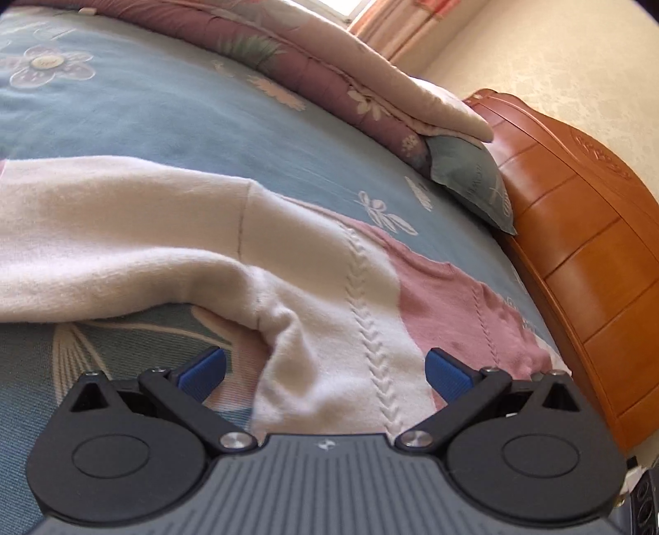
Query: quick check: the spot at 130,175 or the spot at 539,87 closer to cam?
Result: The spot at 130,175.
Query: Which one's further back, the spot at 283,80 or the spot at 406,360?
Result: The spot at 283,80.
Query: distance camera the spot at 433,278
Result: 38.9 cm.
Query: distance camera the spot at 437,280
Result: 39.4 cm.
Query: How far off is the spot at 326,352 from whoever took this picture?
Result: 20.3 cm.
Query: I'm wondering how far the spot at 433,278 is from the spot at 283,80.
Result: 63.3 cm.
